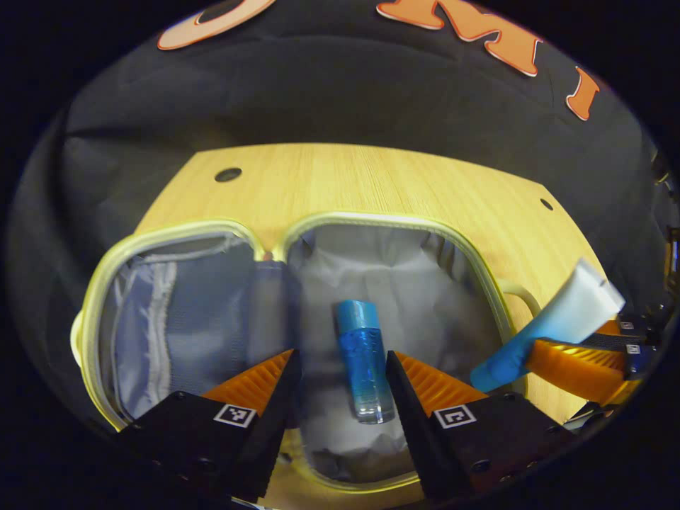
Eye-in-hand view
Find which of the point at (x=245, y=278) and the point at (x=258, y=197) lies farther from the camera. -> the point at (x=258, y=197)
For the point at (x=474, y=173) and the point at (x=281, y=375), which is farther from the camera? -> the point at (x=474, y=173)
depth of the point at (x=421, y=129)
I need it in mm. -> 452 mm
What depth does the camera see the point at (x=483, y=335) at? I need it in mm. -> 205 mm
